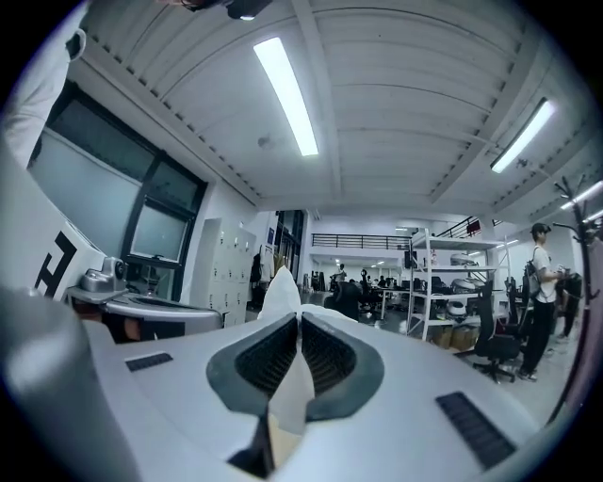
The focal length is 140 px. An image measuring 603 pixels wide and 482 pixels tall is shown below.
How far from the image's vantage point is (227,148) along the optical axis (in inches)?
68.80

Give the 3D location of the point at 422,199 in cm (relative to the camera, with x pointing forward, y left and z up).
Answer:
(218.6, -233.3, 85.8)

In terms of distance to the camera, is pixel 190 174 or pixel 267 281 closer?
pixel 190 174

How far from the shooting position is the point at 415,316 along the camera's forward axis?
1.78 m

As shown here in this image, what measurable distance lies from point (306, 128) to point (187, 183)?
2.13 metres

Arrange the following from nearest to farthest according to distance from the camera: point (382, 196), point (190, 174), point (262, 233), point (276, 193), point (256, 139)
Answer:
point (256, 139), point (190, 174), point (382, 196), point (276, 193), point (262, 233)

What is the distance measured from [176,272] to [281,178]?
2.36 metres

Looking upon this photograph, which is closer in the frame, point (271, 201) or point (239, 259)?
point (239, 259)

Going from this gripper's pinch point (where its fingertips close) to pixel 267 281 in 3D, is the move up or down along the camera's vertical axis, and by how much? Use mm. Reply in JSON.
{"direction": "down", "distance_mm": 771}

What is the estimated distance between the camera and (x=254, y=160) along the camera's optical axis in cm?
201.1

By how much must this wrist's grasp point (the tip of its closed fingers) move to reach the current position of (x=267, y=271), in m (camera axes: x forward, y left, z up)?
(2.961, 0.738, -0.563)

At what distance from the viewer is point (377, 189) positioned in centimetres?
235.3

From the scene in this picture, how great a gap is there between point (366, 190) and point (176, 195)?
3.27 m

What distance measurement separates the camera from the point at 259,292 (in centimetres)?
302.6

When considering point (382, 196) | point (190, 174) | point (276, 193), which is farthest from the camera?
point (276, 193)

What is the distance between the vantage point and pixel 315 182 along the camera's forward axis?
2433 mm

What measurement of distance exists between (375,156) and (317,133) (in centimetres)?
86.5

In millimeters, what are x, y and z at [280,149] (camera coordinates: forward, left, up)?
(1769, 287, 1321)

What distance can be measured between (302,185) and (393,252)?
3.66 m

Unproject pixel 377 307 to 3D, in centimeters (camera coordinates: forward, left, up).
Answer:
(341.1, -206.8, -172.6)

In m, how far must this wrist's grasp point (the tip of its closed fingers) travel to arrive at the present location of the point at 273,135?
2.06

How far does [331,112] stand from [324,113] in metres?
0.06

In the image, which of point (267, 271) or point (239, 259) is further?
point (267, 271)

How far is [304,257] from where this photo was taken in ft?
15.48

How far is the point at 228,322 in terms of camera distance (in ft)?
6.17

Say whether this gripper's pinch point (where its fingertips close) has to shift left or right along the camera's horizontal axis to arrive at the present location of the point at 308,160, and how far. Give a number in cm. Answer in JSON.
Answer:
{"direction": "right", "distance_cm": 12.1}

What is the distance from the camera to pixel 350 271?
463.4cm
